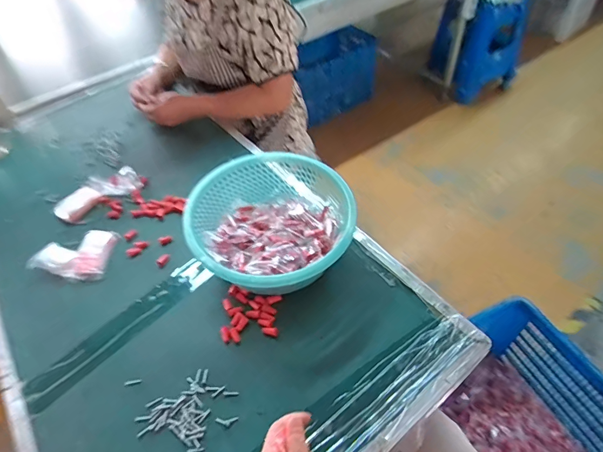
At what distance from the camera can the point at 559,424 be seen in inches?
43.09

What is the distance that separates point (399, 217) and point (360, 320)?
116.2cm

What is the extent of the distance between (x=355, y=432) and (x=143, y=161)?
794 mm

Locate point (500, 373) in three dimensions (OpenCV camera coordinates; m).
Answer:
(0.600, 0.444, 1.178)

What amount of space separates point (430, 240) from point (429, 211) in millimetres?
126

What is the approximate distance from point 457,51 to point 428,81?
0.31m

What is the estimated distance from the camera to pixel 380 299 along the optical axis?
636 mm

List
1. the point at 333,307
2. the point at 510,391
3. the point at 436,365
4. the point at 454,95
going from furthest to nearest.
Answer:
the point at 454,95
the point at 510,391
the point at 333,307
the point at 436,365

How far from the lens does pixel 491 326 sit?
1.17 meters

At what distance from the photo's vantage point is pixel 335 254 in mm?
597

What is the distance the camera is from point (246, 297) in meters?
0.65

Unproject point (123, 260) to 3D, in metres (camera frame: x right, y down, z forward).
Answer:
(-0.329, 0.063, 0.722)

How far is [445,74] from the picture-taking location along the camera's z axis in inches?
85.86

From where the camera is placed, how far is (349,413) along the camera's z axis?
1.730 feet

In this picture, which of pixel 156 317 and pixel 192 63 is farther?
pixel 192 63

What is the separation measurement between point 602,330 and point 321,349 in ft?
4.15

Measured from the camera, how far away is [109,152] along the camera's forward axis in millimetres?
939

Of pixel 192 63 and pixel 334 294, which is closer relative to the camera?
pixel 334 294

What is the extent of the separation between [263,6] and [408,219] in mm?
1101

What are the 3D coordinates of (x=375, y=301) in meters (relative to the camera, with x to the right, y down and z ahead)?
(0.120, 0.123, 0.634)

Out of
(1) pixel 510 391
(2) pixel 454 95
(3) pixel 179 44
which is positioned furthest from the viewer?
(2) pixel 454 95

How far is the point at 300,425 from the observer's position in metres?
0.44

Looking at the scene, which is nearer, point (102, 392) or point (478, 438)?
point (102, 392)
